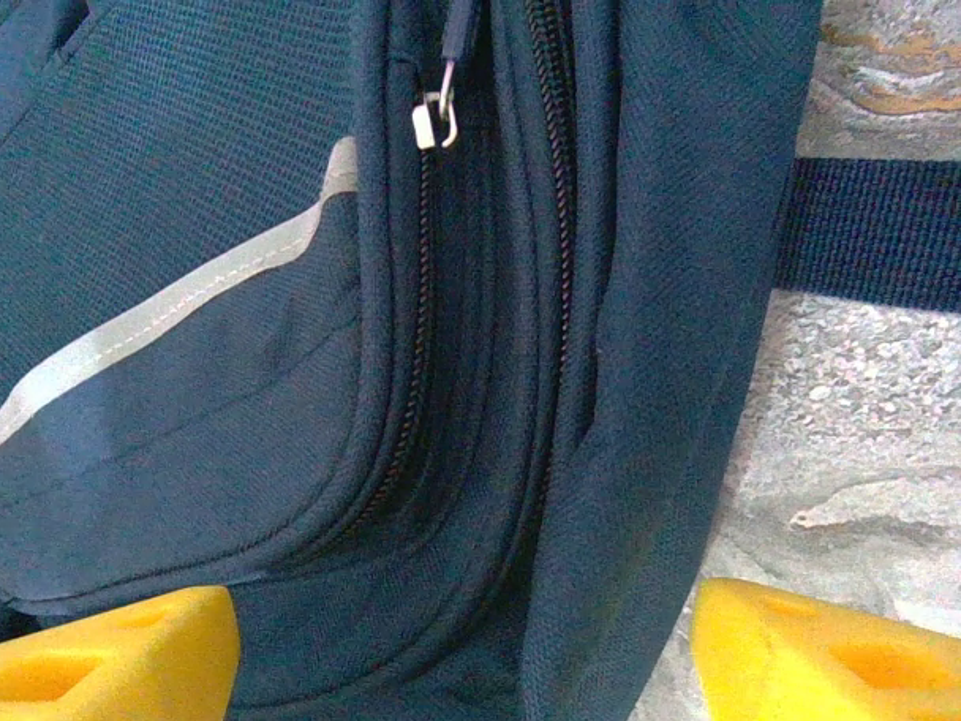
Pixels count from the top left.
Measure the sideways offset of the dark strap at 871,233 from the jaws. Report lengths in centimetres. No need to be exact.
right 7 centimetres
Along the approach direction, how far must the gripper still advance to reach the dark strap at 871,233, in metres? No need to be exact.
approx. 0.04 metres
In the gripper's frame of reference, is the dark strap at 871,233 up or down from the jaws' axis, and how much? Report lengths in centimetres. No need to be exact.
up 5 centimetres
